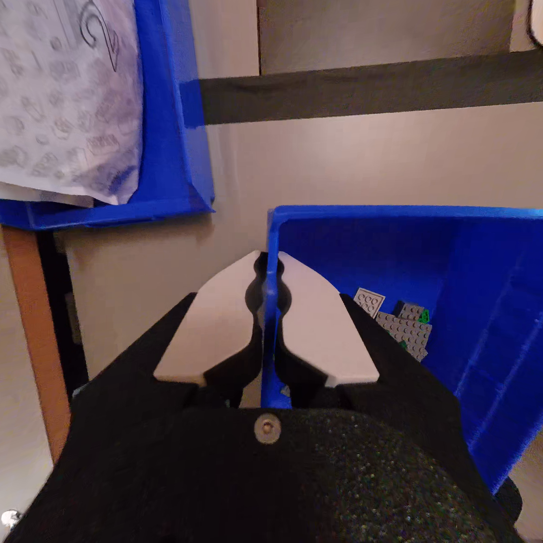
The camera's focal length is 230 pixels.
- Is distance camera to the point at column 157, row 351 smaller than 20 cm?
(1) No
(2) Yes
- 2
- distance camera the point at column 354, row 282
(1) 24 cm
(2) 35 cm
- 1
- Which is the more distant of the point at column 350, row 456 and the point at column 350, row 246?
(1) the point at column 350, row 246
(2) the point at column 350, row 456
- 1
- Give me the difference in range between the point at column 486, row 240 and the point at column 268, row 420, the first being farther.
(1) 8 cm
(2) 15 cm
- 2
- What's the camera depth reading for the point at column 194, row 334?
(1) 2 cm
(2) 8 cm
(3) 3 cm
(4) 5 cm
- 2
